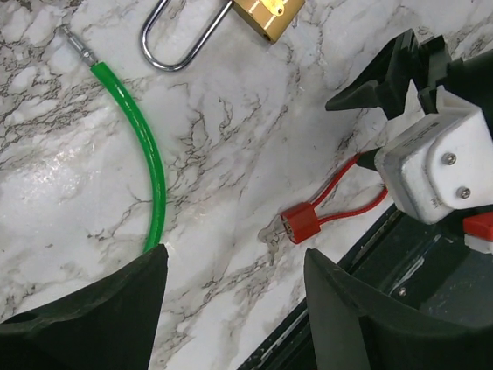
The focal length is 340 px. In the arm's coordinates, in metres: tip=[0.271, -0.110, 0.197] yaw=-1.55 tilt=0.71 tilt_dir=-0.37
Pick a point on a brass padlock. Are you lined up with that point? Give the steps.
Brass padlock: pixel (270, 17)
Spot straight below the gripper: (183, 193)
Gap right in the picture ≈ 0.077 m
Gap up in the picture ≈ 0.150 m
Picture right, in the arm's axes = (cos(yaw), sin(yaw)) = (cos(-1.55), sin(-1.55)) = (0.021, -1.000)
Picture up, in the arm's axes = (-sin(yaw), cos(yaw)) = (1.000, 0.021)
Move = gap right × picture right + gap up × picture up = 0.077 × (0.021, -1.000) + 0.150 × (1.000, 0.021) = (0.152, -0.074) m
New position = tip + move = (0.271, -0.110) + (0.152, -0.074) = (0.423, -0.184) m
Length of the move = √(0.152² + (-0.074)²) = 0.169 m
Lined up (within 0.02 m)? 0.169 ≥ 0.02, so no
